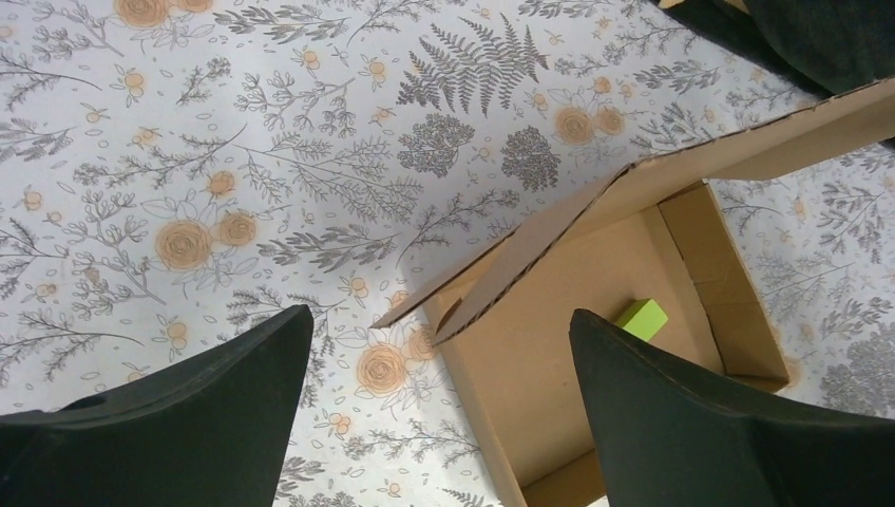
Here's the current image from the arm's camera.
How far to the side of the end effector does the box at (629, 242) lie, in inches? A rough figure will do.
right by 7 in
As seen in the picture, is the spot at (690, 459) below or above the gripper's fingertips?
below
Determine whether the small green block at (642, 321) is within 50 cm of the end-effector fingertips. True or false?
true
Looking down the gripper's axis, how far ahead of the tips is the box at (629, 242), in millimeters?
209 mm
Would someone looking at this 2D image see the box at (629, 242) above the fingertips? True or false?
true
